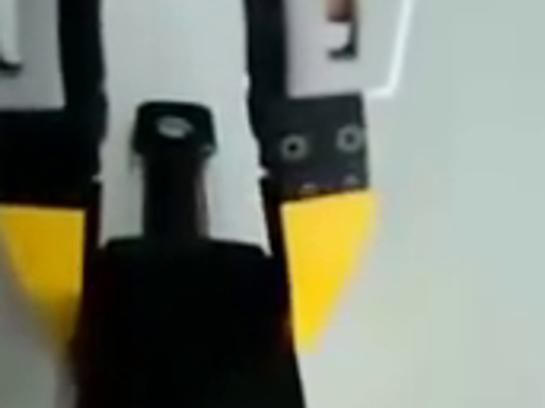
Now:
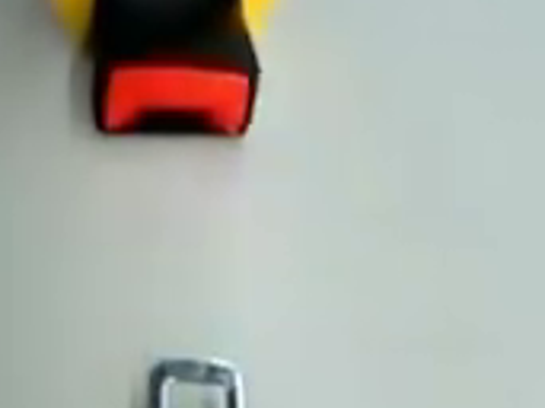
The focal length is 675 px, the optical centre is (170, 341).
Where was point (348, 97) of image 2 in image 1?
out of view
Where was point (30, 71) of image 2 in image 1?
out of view
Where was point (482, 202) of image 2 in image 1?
out of view
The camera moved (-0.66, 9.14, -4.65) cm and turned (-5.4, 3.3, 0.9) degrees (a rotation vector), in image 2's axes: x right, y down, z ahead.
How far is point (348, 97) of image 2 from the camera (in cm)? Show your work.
In image 1: out of view, so can't triangulate
Depth by eye: about 23.1 cm
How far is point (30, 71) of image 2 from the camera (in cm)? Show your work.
In image 1: out of view, so can't triangulate
Depth by eye: about 22.0 cm
